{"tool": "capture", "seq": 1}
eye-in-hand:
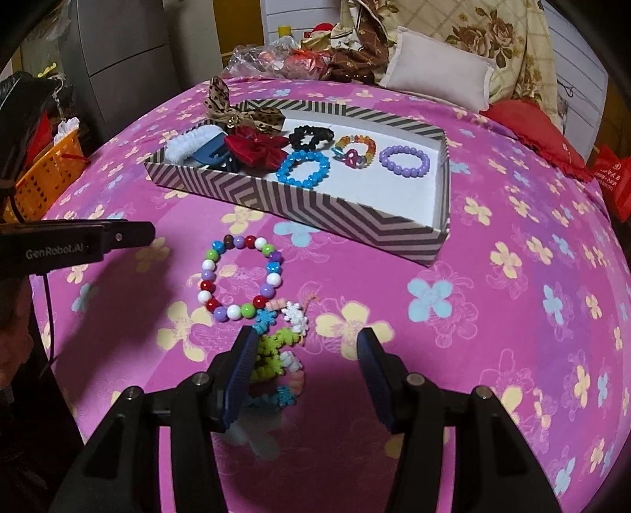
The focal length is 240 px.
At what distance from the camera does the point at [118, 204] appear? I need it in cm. 24.9
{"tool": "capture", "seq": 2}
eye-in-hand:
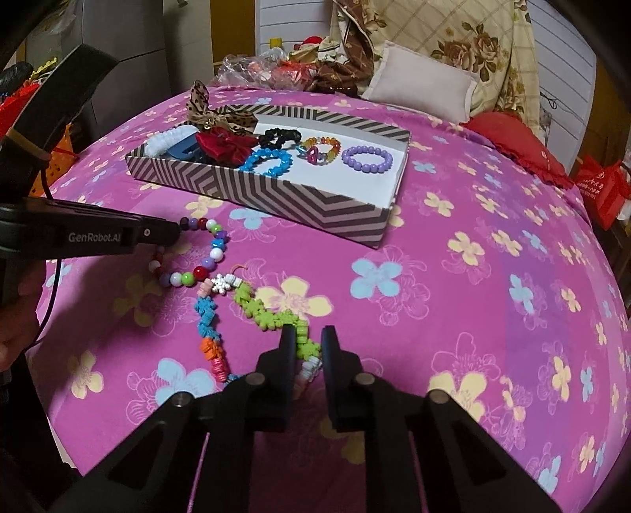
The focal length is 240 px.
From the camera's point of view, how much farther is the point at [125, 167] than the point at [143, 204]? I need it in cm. 7.4
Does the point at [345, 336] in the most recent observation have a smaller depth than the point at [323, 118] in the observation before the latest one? Yep
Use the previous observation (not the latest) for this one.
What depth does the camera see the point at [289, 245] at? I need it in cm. 18.2
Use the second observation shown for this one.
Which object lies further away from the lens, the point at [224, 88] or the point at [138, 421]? point at [224, 88]
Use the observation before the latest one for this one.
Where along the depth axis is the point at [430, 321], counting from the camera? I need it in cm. 13.9
